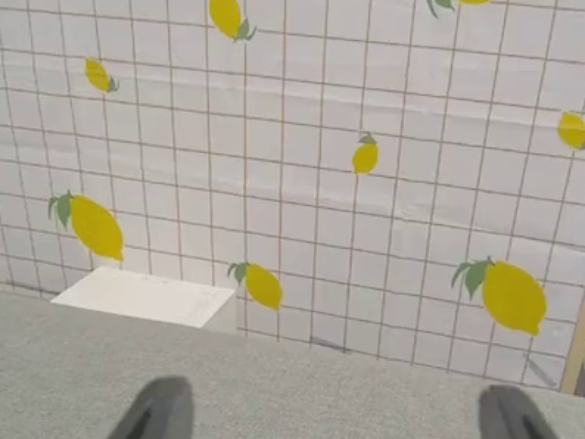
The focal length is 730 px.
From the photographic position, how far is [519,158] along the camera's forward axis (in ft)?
2.767

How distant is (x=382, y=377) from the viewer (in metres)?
0.421

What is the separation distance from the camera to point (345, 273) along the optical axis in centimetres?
96.2

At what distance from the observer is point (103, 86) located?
0.978 metres

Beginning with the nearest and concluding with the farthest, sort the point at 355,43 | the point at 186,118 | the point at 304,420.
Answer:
the point at 304,420 → the point at 355,43 → the point at 186,118

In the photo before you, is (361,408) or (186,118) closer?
(361,408)

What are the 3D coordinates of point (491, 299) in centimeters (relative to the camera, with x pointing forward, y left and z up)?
(90.7, -25.2, -10.2)

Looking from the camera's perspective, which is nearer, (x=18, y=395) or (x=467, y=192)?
(x=18, y=395)

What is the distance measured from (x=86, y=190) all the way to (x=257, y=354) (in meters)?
0.670

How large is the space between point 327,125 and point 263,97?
8.7cm

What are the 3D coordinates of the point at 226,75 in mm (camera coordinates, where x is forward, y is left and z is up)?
(922, 80, 172)

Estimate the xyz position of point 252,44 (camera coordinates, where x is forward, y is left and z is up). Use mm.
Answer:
(900, 46, 203)

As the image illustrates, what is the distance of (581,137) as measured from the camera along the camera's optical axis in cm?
81.5

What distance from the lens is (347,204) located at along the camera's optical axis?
3.045 feet

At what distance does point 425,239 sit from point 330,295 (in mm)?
153

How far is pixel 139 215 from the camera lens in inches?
40.64

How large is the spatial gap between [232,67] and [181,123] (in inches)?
4.05

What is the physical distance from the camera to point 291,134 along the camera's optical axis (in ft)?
3.020

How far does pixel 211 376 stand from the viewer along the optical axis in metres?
0.412

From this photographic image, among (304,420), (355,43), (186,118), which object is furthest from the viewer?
(186,118)

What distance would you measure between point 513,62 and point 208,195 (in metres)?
0.415

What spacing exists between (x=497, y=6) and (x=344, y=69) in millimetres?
180

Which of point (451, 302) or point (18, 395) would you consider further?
point (451, 302)
